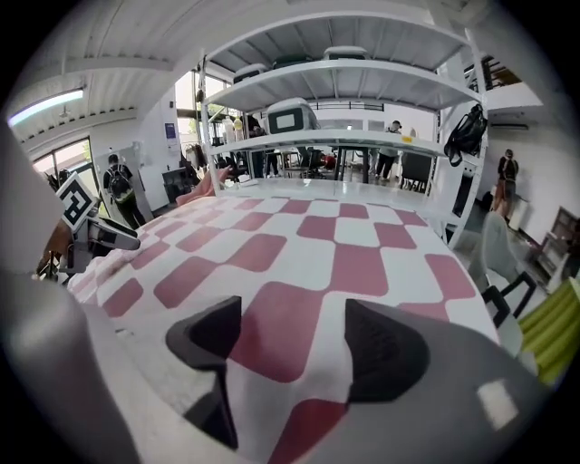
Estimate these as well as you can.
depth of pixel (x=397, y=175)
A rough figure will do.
4.0 m.
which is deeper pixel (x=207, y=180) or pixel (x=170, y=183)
Pixel (x=170, y=183).
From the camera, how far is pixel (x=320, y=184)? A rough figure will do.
1.2 m.
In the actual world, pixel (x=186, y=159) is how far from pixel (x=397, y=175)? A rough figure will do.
7.1 m.
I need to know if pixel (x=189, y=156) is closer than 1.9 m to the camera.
Nope.
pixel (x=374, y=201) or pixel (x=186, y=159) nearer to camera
Pixel (x=374, y=201).
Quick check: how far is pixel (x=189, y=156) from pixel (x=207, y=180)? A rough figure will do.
3.0 m.
